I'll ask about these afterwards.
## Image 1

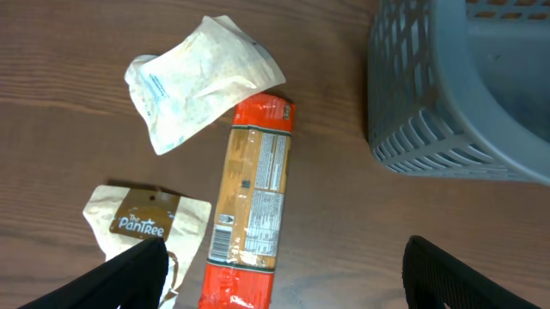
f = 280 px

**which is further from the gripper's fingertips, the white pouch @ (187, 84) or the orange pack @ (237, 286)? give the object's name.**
the white pouch

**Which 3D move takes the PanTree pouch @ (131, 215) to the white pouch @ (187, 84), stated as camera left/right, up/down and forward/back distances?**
right 6.2 cm, up 17.4 cm, forward 3.3 cm

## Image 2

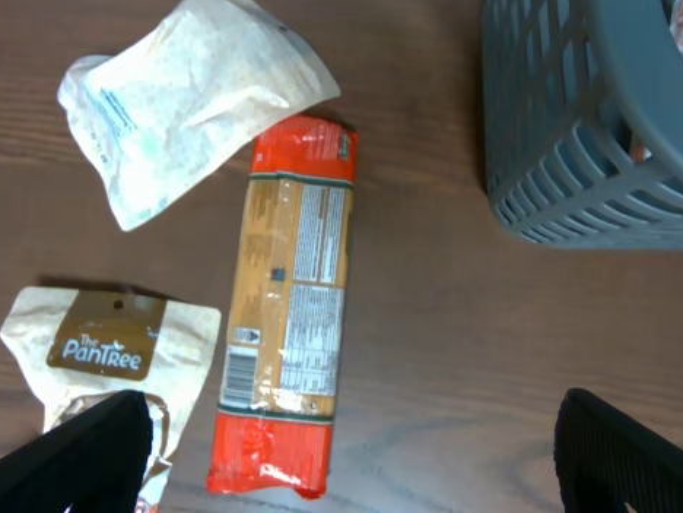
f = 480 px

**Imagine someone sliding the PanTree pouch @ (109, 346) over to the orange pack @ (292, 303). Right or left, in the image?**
right

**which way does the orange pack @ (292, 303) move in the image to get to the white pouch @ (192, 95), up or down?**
up

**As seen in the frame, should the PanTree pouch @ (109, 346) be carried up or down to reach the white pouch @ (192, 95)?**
up

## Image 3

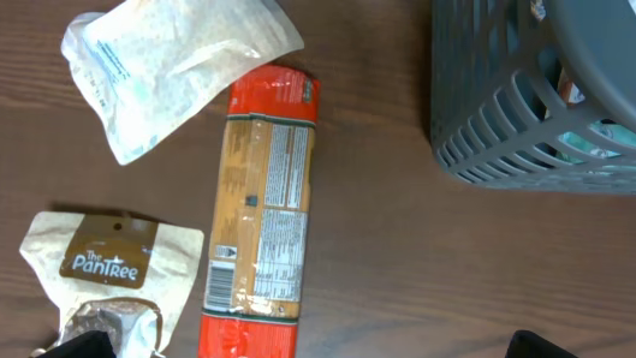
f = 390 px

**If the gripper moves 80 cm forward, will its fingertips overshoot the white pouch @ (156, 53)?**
yes

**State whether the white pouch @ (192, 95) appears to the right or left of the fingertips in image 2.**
left

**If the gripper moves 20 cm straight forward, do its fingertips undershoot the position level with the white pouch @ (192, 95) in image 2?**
yes

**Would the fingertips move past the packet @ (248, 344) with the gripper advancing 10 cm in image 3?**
no

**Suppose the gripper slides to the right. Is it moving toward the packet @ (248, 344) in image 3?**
no

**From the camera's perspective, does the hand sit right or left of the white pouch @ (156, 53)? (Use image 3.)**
right

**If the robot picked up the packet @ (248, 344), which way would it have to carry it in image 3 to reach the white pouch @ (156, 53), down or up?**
up

